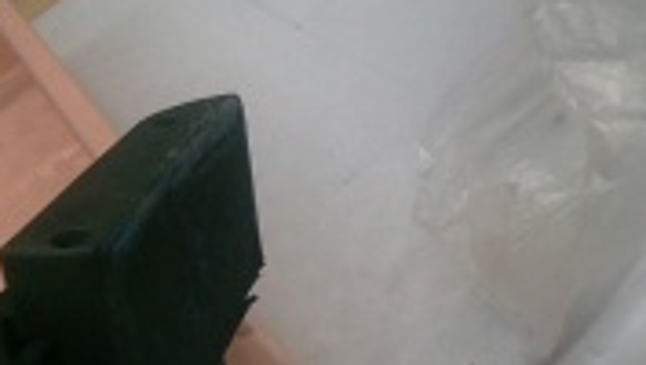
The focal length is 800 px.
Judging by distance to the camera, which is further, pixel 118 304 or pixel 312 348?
pixel 312 348

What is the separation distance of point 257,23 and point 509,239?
158 mm

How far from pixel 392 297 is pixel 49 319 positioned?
0.422ft

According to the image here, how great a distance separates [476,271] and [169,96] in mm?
157

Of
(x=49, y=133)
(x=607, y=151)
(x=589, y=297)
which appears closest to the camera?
(x=589, y=297)

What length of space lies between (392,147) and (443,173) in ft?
0.07

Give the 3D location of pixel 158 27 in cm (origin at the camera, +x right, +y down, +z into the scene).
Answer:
(-6.5, -6.3, 34.6)

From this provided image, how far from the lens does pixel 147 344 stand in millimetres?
82

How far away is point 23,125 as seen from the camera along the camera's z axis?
33.5 centimetres

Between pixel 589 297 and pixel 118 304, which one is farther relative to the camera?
pixel 589 297

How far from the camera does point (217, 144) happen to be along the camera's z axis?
0.10 metres

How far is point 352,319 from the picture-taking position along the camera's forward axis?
0.20 m

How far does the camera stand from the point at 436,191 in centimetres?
21.5

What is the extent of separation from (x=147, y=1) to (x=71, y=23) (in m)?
0.04

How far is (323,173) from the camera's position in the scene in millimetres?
242

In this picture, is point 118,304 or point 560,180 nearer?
point 118,304

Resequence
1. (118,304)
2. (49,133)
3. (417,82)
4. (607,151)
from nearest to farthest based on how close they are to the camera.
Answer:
1. (118,304)
2. (607,151)
3. (417,82)
4. (49,133)

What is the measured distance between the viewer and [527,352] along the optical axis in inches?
6.74

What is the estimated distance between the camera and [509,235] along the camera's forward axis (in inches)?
7.64

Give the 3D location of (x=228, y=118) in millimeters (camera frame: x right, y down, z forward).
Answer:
(-12, -8, 107)

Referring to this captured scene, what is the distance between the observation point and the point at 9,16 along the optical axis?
0.19 metres

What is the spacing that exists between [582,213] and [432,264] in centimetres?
4.0

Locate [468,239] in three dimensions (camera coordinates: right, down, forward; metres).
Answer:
(0.037, 0.015, 0.200)
